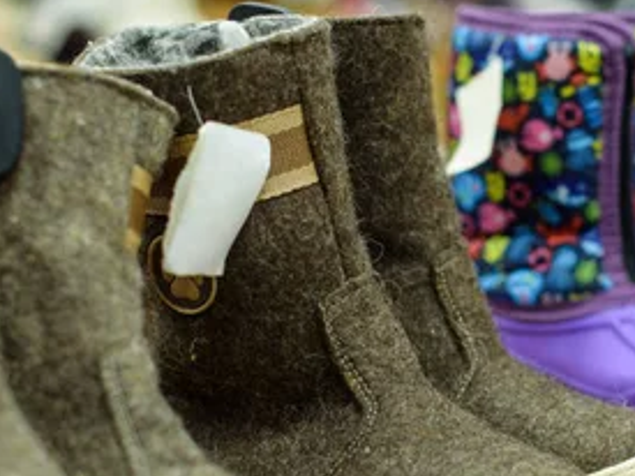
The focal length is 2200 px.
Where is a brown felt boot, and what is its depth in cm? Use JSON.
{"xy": [116, 382], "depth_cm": 71.6}
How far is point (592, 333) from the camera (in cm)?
96.3
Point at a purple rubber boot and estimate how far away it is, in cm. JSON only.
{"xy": [583, 229], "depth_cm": 97.2}
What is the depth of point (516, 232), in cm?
97.5
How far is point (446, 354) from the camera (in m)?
0.86
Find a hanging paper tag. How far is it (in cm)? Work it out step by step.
Location: (213, 197)
Edge pixels: (181, 273), (243, 130)
Apparent span = sqrt((243 - 181)**2 + (273 - 130)**2) = 156 px
True span ~ 5.3 cm
Distance from the camera = focal length * true span / apparent span = 2200 * 5.3 / 156 = 74.7 cm
